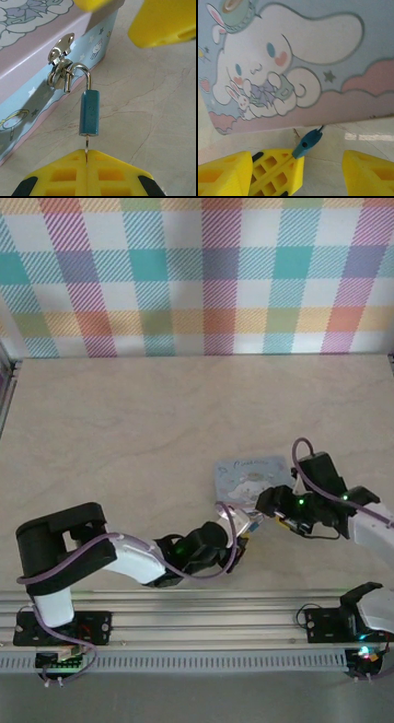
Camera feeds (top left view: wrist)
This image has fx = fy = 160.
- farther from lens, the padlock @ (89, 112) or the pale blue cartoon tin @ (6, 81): the padlock
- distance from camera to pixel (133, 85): 165 mm
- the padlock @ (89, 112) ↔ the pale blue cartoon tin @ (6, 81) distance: 46 mm
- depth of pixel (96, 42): 134 mm
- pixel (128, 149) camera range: 129 mm
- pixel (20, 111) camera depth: 87 mm
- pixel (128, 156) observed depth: 126 mm
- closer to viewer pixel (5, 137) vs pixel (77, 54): pixel (5, 137)
